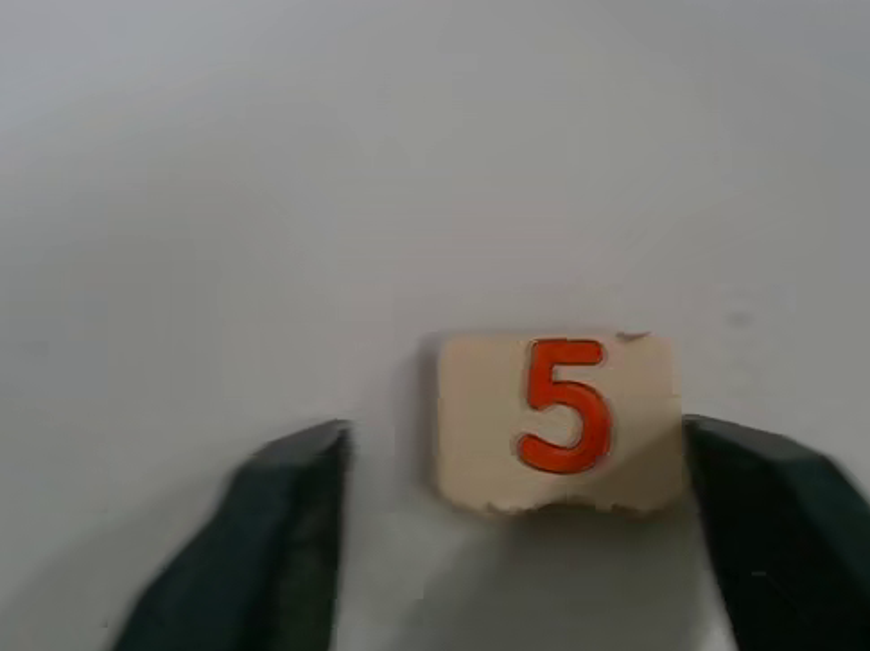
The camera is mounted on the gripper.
I need the length of the loose number tile. Tell me briefly.
Answer: The estimate for the length of the loose number tile is 3.6 centimeters.
What's the actual width across the loose number tile? Tell me briefly.
Answer: The estimated width of the loose number tile is 2.5 centimeters.
